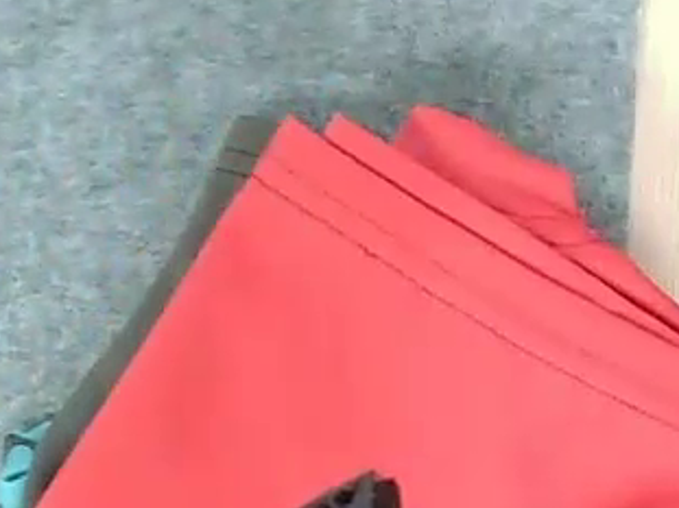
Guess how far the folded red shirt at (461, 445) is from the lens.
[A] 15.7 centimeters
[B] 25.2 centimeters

B

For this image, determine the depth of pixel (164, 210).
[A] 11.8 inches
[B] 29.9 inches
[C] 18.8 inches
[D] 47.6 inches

A

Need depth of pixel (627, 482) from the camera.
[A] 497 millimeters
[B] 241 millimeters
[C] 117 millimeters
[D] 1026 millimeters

B

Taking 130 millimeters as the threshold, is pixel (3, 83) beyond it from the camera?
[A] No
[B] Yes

B

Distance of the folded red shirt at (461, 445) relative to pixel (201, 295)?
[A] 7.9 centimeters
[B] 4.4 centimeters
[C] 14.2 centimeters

A

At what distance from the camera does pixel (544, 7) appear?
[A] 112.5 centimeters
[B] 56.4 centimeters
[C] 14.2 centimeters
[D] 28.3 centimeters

D

